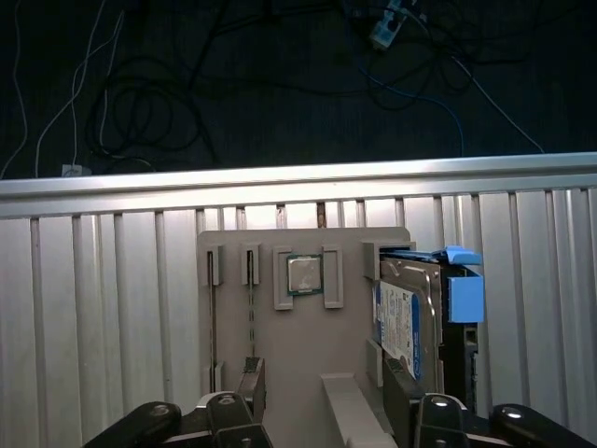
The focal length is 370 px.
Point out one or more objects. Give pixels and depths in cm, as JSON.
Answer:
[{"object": "raised block", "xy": [350, 406], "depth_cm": 28.2}, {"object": "disk", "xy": [408, 318], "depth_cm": 26.2}]

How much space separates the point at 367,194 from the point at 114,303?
0.882 ft

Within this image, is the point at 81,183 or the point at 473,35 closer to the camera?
the point at 81,183

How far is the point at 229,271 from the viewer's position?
352 millimetres

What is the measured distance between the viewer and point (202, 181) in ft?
1.19

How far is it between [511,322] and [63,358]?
44.3cm

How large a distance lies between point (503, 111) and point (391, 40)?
0.44 meters

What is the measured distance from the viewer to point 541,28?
4.020 ft

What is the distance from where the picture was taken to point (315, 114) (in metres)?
1.18

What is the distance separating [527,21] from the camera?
1.22 metres

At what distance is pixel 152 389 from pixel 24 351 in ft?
0.41

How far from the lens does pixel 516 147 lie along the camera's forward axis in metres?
1.21

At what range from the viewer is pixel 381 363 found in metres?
0.32

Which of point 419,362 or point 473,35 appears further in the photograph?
point 473,35

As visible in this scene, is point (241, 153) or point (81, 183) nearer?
point (81, 183)

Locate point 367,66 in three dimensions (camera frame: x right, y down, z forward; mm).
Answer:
(223, -527, 1193)

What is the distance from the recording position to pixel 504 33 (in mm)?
1218

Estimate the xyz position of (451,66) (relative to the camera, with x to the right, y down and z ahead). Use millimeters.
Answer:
(507, -536, 1208)
